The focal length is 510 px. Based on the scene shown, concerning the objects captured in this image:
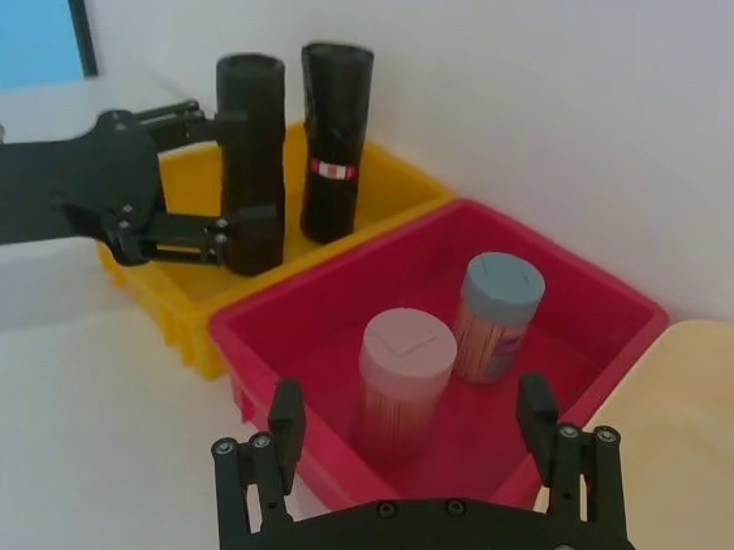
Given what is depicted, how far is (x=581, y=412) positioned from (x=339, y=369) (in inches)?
6.17

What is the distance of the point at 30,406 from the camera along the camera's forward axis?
30.8 centimetres

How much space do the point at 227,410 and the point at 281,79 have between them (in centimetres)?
20.8

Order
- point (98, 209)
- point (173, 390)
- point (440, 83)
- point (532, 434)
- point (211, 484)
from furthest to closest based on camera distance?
point (440, 83) → point (173, 390) → point (211, 484) → point (98, 209) → point (532, 434)

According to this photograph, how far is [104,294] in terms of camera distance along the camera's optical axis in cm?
37.3

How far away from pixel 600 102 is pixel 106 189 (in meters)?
0.29

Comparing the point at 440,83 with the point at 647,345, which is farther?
the point at 440,83

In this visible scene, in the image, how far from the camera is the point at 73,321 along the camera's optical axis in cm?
35.4

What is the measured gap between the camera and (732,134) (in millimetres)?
277

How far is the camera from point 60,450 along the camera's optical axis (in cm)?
29.1

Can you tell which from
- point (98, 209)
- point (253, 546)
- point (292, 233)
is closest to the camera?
point (253, 546)

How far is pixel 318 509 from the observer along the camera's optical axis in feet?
0.91

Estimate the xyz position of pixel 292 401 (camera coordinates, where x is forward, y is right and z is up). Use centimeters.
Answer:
(15.8, -2.3, -3.9)

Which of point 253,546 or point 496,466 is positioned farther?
point 496,466

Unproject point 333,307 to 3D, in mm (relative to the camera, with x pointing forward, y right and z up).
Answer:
(342, -22, -22)

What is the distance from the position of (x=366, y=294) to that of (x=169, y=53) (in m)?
0.48

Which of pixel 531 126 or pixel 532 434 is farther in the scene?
pixel 531 126

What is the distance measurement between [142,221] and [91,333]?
0.519 ft

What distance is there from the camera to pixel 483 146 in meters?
0.39

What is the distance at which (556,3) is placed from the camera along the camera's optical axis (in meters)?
0.31

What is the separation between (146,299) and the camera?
34.7cm

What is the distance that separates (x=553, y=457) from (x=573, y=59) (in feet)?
0.89

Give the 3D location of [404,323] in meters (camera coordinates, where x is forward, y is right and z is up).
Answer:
(0.269, 0.020, -0.025)
